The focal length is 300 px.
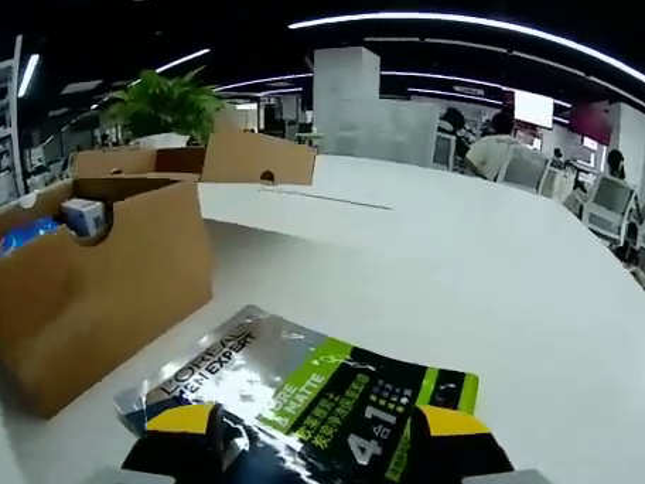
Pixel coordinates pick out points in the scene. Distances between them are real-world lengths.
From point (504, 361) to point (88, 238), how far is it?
0.255 metres

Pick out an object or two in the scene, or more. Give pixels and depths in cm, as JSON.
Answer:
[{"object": "round white table", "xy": [495, 269], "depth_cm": 28.2}, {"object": "box", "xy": [99, 297], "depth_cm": 12.3}, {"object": "potted plant", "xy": [163, 106], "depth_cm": 69.4}]

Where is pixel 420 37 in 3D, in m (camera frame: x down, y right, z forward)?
(-3.638, 1.745, 4.120)

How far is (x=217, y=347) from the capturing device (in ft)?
0.508

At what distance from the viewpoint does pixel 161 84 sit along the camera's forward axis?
67.9 cm

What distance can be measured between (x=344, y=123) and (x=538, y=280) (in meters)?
1.052

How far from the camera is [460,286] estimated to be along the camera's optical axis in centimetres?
24.7

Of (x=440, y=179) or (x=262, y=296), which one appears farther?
(x=440, y=179)

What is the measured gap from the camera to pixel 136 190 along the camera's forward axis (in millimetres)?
218

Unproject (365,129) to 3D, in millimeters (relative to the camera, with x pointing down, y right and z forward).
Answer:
(-449, 173, 1119)

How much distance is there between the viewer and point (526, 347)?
169 millimetres

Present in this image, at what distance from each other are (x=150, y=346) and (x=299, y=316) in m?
0.104

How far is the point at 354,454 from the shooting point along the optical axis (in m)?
0.097

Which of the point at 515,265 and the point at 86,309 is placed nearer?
the point at 86,309

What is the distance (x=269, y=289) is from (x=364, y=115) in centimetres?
106.2

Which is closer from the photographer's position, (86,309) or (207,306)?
(86,309)

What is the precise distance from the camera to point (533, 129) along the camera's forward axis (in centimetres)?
255.9

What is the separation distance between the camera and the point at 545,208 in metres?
0.616
